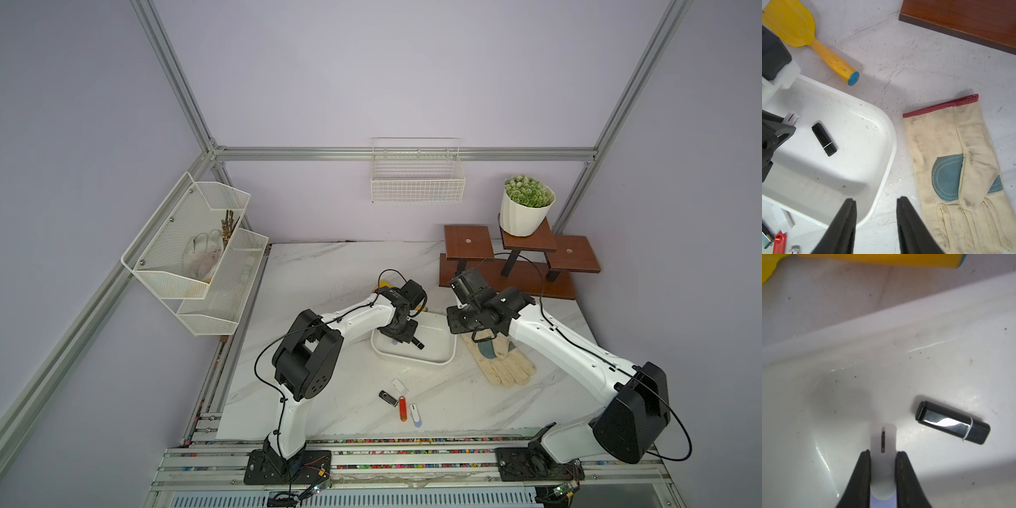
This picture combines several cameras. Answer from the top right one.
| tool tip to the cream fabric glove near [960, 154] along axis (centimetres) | 13 |
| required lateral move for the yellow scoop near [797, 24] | left |
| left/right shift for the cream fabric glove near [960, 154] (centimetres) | 14 right |
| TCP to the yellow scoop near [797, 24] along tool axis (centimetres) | 24 |
